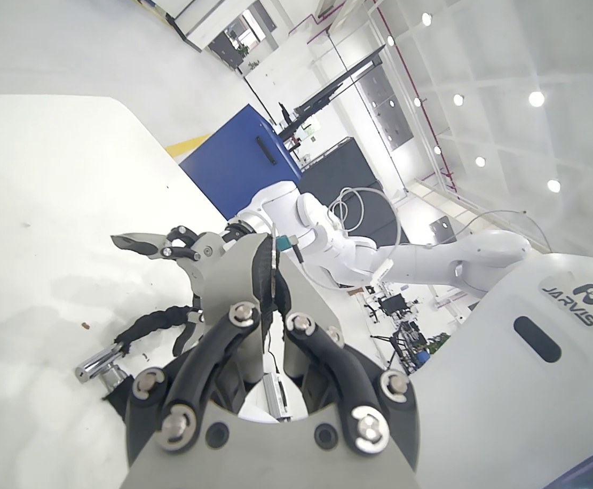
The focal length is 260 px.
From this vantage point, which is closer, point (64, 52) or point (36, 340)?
point (36, 340)

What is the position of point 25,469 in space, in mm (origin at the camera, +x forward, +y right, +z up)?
(147, -207, -173)

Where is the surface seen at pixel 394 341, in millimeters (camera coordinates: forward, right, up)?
(5435, 2073, -2048)

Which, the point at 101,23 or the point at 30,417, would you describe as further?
the point at 101,23

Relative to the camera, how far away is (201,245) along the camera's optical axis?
0.273 m

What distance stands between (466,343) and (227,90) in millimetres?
5818

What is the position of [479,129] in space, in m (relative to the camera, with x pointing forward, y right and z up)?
(5.155, 3.547, 2.229)

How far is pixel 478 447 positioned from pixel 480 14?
5.445m

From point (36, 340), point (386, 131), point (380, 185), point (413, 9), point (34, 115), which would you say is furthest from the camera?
point (386, 131)

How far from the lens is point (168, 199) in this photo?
55.0 centimetres

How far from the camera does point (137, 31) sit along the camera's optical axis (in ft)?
9.560

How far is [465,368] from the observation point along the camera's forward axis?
0.374 m

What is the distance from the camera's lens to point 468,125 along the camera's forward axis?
5329 mm

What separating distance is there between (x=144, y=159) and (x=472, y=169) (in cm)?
714.2

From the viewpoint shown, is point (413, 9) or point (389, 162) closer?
point (413, 9)

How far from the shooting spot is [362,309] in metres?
6.047

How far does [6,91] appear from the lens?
956 mm

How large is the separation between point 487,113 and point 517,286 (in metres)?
5.883

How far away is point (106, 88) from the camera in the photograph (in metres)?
1.707

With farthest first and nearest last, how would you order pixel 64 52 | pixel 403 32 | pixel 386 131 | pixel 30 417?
pixel 386 131 > pixel 403 32 > pixel 64 52 > pixel 30 417

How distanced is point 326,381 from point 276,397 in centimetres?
156.6

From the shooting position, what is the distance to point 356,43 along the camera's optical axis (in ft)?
19.984

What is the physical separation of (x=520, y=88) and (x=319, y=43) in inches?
167.94
